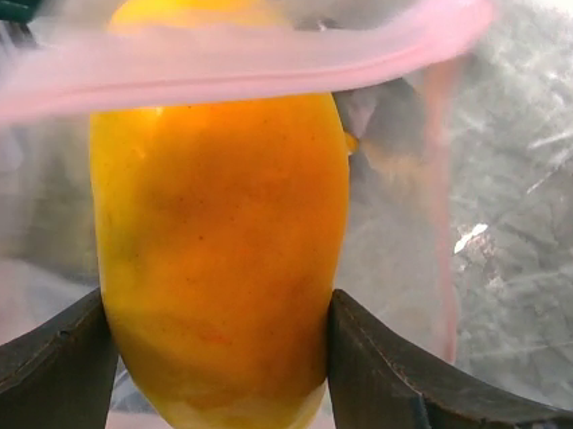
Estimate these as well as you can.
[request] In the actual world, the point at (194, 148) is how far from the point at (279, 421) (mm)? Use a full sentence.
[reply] The vector from the point at (194, 148) to the point at (279, 421) has a length of 71 mm.
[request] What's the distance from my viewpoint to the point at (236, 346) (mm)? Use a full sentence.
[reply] Along the camera's viewing axis, the point at (236, 346) is 113 mm out.
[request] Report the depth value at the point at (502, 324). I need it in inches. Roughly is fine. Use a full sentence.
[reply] Looking through the camera, the point at (502, 324) is about 9 in away.
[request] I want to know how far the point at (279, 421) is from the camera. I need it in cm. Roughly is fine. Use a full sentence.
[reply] The point at (279, 421) has a depth from the camera of 13 cm.
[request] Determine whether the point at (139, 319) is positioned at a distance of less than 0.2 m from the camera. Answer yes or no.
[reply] Yes.
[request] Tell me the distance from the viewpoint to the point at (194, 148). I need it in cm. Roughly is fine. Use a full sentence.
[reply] Looking through the camera, the point at (194, 148) is about 10 cm away.
